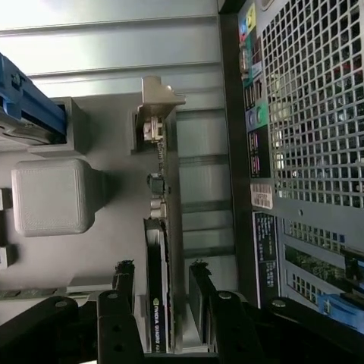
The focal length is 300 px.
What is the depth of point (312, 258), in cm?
17.9
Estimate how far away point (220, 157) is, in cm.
25.7
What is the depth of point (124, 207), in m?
0.25
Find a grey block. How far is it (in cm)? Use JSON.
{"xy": [51, 198], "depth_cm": 11.1}
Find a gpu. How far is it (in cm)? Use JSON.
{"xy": [157, 258], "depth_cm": 17.8}
